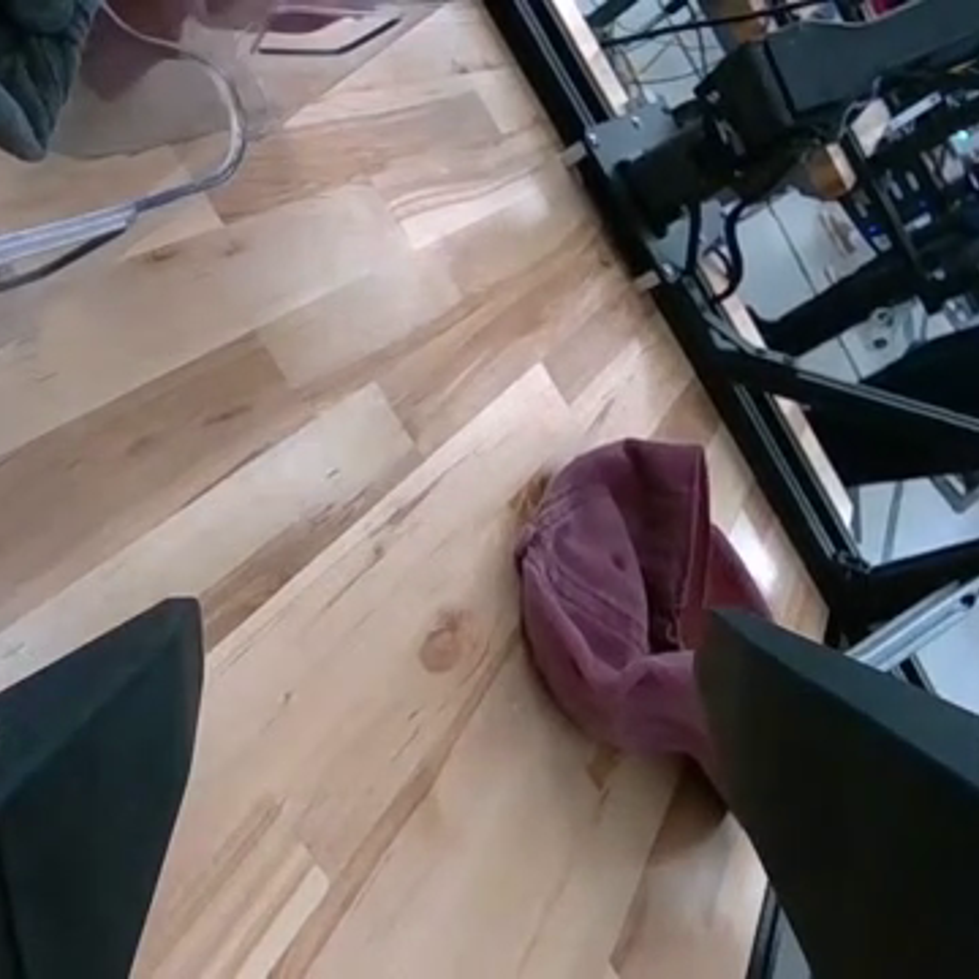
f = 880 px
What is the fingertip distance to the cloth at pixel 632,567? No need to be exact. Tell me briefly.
roughly 38 centimetres
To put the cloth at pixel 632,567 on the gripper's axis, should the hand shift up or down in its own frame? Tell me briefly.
It's down.
